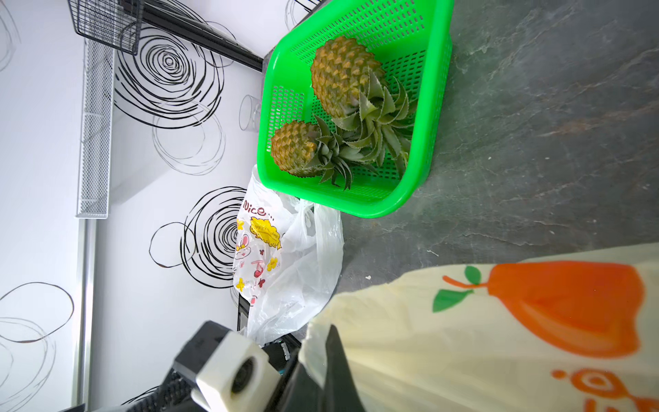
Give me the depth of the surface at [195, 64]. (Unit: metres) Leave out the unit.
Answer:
0.680
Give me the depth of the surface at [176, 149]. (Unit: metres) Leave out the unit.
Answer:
0.661
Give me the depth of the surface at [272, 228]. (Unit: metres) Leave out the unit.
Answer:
0.577
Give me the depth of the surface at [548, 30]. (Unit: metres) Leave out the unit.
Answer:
0.223
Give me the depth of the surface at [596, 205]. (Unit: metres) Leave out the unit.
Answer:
0.196
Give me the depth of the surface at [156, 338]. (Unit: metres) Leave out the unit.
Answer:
0.649
